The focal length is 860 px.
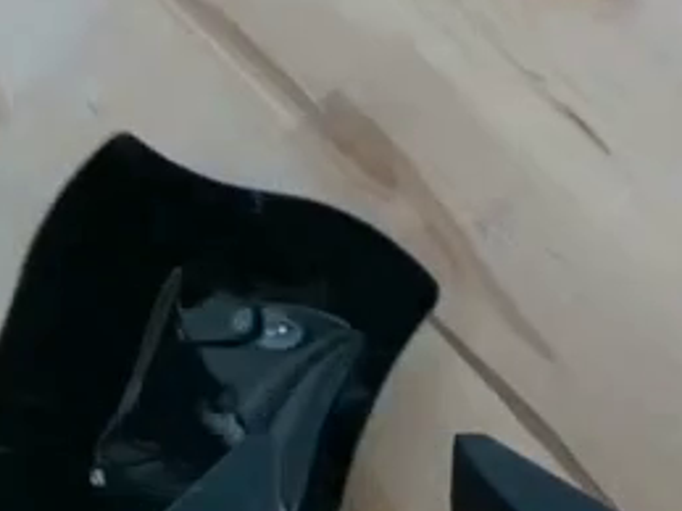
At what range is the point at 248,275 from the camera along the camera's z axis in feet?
0.630

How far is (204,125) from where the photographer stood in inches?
8.97

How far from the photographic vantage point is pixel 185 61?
23.5 cm

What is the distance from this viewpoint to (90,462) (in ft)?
0.600

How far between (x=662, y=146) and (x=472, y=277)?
51mm

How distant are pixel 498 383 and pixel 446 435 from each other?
16 millimetres

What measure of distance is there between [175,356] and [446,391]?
6.1cm

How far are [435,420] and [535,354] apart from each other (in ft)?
0.086

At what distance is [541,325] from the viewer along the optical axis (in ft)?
0.626

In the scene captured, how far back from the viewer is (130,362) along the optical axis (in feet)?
0.633

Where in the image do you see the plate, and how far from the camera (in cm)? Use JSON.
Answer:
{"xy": [148, 380], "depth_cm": 19.2}

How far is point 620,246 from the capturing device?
0.192 metres

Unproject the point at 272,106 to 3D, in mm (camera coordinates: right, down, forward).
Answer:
(-18, -38, 224)

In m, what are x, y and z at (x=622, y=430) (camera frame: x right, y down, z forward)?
(0.059, 0.037, 0.180)

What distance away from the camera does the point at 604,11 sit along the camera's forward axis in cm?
21.0

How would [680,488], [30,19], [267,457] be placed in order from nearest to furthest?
[267,457] → [680,488] → [30,19]

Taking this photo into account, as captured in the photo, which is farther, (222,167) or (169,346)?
(222,167)

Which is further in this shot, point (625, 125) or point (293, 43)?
point (293, 43)
